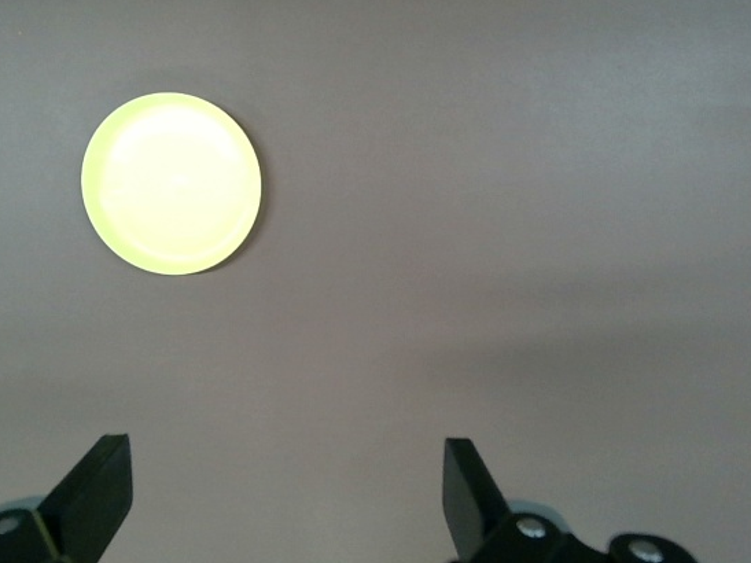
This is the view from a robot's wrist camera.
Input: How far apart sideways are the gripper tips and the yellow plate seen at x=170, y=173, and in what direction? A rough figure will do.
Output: My estimate is 15 centimeters left.
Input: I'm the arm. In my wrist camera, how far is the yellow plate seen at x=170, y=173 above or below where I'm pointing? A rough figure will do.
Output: Approximately 10 centimeters up.
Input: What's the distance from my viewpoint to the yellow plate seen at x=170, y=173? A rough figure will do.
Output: The yellow plate seen at x=170, y=173 sits about 55 centimeters away.
